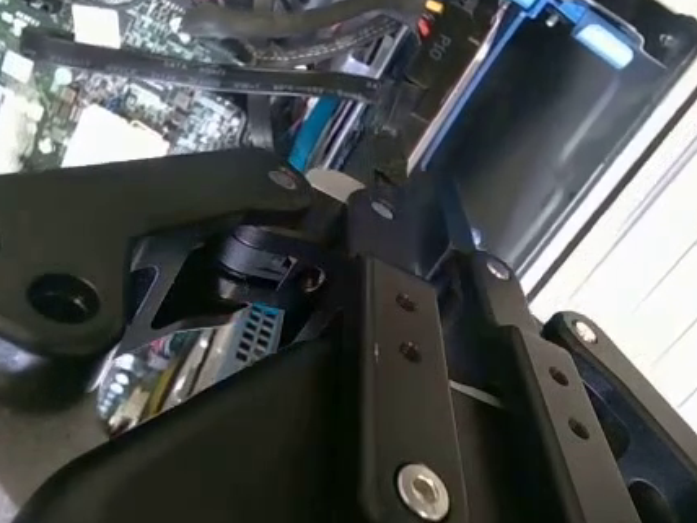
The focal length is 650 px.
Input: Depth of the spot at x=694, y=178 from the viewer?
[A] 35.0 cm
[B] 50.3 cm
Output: A
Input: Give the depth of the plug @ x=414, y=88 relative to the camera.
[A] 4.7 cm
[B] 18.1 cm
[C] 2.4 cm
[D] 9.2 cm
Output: B
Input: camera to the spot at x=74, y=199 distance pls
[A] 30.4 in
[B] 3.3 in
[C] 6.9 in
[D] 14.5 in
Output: B
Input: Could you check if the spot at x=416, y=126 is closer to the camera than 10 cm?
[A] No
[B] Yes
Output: A
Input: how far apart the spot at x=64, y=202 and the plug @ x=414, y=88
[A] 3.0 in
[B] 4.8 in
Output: B
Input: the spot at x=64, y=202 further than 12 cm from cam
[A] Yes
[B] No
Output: B
